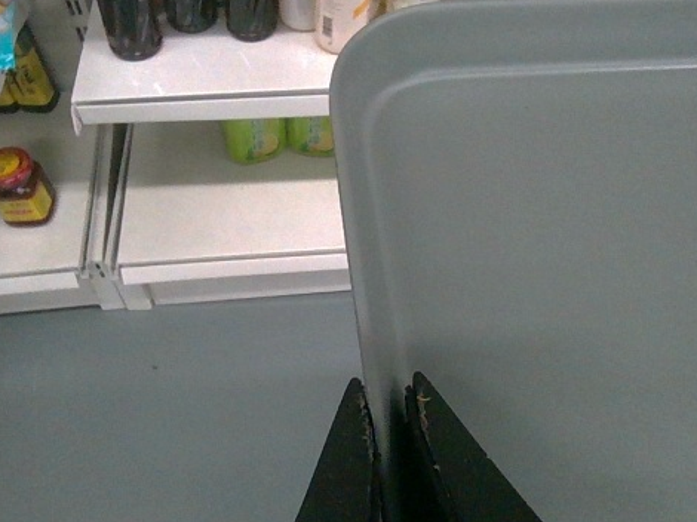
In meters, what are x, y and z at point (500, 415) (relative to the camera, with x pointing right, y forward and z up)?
(0.026, 0.103, -0.027)

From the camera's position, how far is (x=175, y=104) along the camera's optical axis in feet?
2.309

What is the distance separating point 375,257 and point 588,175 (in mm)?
55

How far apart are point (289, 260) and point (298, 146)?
211mm

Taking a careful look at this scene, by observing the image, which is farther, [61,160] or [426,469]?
[61,160]

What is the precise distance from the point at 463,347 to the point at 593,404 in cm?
2.4

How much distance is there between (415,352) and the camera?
110mm

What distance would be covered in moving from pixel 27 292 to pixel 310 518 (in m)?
0.939

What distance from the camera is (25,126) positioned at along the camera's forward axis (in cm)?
102.4

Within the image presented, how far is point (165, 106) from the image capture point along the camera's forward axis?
704 millimetres

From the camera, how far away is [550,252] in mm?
123

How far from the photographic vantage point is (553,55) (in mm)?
153

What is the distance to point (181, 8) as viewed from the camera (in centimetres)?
73.7

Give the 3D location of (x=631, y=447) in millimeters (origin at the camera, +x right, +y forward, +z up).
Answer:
(48, 101, -31)

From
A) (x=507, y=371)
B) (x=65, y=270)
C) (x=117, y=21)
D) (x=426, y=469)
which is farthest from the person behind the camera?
(x=65, y=270)

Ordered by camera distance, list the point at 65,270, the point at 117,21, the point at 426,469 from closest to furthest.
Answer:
the point at 426,469 < the point at 117,21 < the point at 65,270

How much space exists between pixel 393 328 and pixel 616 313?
43 millimetres

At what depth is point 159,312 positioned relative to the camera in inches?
40.68

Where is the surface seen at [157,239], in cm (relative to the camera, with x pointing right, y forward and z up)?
(-29.1, 90.3, 3.3)

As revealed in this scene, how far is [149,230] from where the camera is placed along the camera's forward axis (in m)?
0.911

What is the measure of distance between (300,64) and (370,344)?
0.701 m

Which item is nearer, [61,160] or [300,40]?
[300,40]
